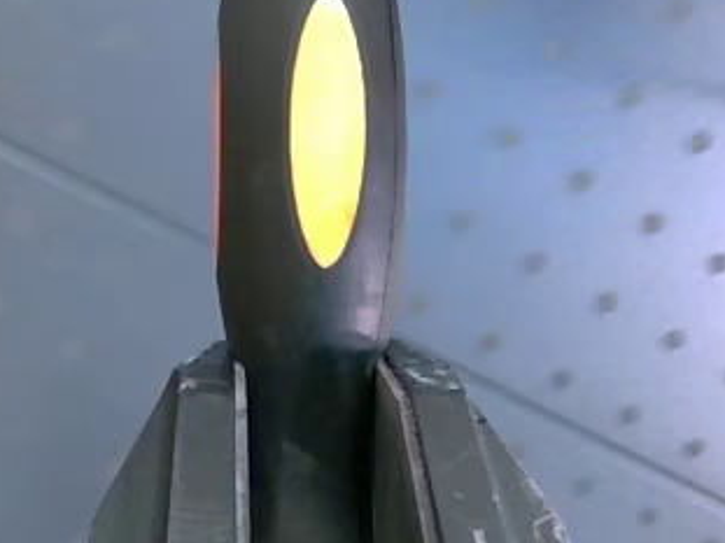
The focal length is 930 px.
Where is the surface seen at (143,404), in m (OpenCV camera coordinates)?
(-0.057, 0.035, 0.235)

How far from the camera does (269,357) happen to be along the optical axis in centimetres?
11.3

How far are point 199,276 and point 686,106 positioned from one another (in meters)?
0.14

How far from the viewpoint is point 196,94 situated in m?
0.23

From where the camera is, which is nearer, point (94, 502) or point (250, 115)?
point (250, 115)

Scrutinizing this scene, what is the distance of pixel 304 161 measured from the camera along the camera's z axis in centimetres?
11.2

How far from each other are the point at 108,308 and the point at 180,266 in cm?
2.1

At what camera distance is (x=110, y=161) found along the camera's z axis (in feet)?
0.73

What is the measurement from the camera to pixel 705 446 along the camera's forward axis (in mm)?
280

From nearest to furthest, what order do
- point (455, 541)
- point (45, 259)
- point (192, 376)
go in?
point (455, 541) < point (192, 376) < point (45, 259)

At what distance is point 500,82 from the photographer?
0.798 ft

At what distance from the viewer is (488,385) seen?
259mm

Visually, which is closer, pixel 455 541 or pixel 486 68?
pixel 455 541

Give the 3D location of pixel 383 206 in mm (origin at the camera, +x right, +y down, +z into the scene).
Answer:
(2, -8, 116)

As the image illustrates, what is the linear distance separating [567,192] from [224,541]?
18.9cm

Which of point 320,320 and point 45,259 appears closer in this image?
point 320,320

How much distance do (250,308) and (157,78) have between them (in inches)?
4.91

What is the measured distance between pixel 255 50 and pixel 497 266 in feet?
0.49

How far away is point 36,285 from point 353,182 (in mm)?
137

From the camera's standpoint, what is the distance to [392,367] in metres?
0.11

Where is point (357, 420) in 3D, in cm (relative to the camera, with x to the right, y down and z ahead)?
(-0.1, 1.8, 11.3)

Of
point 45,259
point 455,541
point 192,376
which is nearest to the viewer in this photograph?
point 455,541

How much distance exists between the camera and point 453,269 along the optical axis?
0.25 metres
